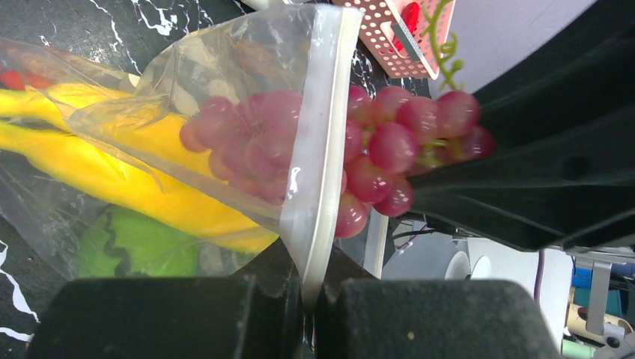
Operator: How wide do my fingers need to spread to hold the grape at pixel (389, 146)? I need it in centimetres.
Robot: Roughly 1.8 cm
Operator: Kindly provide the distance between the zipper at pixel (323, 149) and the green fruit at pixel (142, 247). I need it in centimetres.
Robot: Roughly 20.9 cm
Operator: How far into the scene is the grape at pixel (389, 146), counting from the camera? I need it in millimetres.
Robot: Roughly 116 mm
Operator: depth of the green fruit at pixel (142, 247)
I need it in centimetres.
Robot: Roughly 24.6 cm
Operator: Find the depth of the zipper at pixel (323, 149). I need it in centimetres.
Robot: Roughly 9.6 cm
